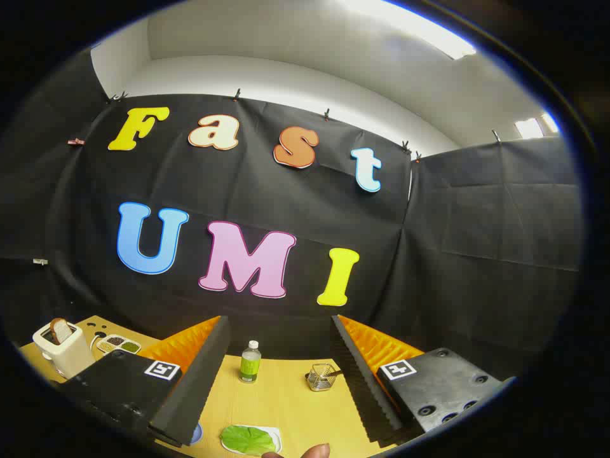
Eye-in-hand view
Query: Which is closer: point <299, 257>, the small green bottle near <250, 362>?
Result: The small green bottle near <250, 362> sits closer.
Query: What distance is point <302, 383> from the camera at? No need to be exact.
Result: Close to 53 cm.
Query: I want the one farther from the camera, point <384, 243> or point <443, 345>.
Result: Point <384, 243> is more distant.
